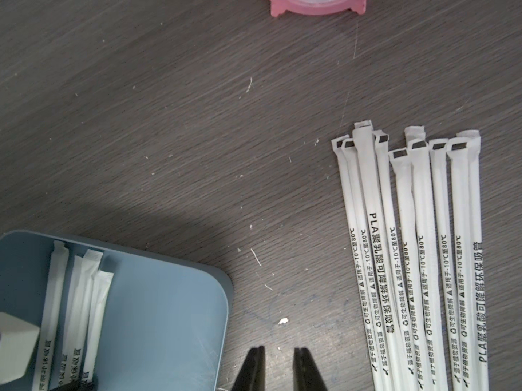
the blue-grey storage box located at (169, 300) from gripper fingertips: 16 cm.
